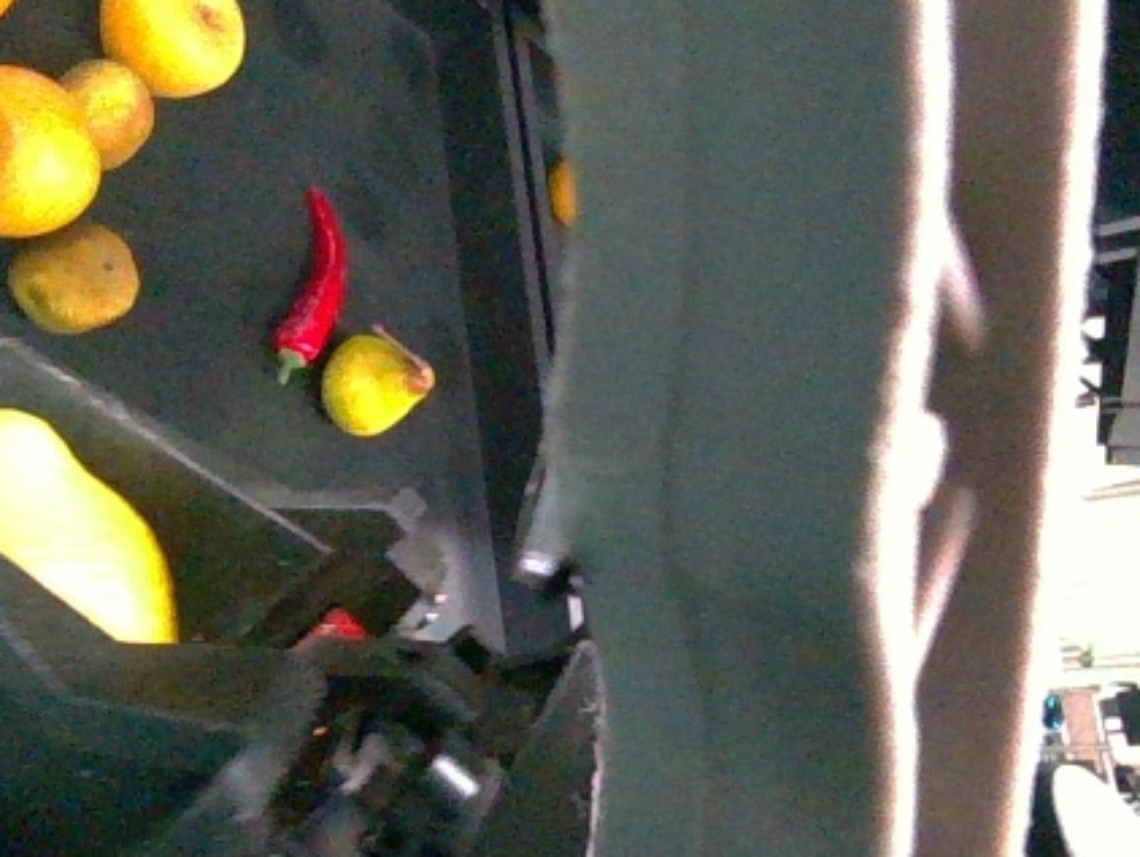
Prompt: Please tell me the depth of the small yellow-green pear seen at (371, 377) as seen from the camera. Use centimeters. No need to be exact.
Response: 75 centimeters

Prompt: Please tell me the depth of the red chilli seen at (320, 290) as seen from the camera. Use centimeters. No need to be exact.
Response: 74 centimeters

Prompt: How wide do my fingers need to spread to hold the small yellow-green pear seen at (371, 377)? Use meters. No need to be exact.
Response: 0.07 meters

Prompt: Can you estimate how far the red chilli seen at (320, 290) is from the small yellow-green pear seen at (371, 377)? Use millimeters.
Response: 69 millimeters

